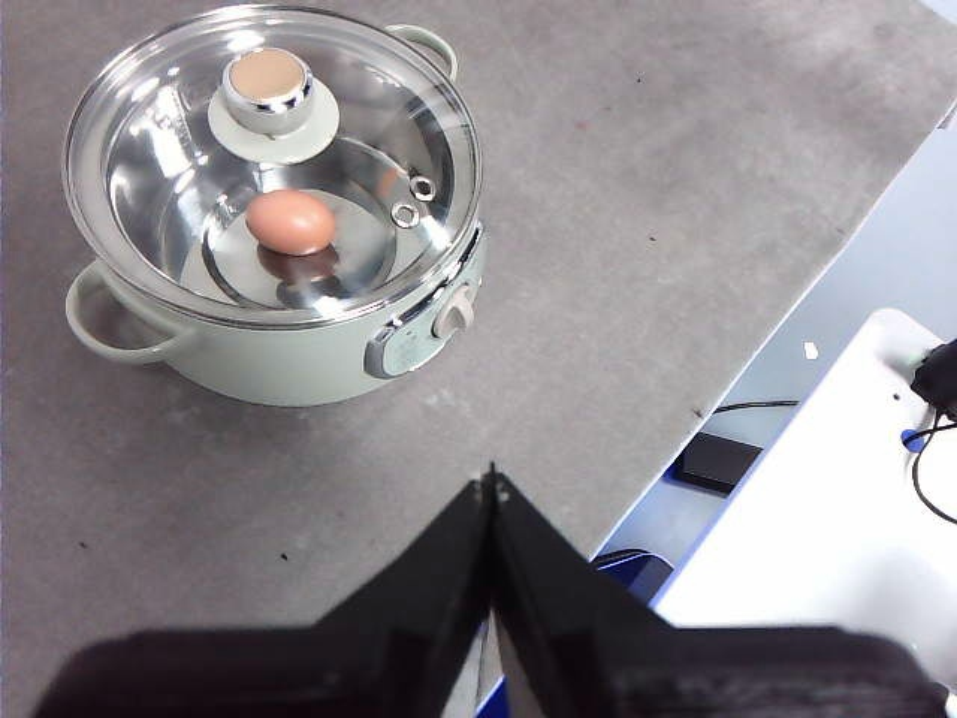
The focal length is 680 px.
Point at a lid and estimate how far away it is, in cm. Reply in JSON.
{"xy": [160, 183], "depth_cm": 43.7}
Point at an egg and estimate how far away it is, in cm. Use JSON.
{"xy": [287, 220], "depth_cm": 44.0}
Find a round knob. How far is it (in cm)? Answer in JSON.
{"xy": [266, 86], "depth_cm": 35.4}
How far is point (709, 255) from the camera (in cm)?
59.7
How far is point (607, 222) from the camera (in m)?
0.60
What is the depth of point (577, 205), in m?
0.60
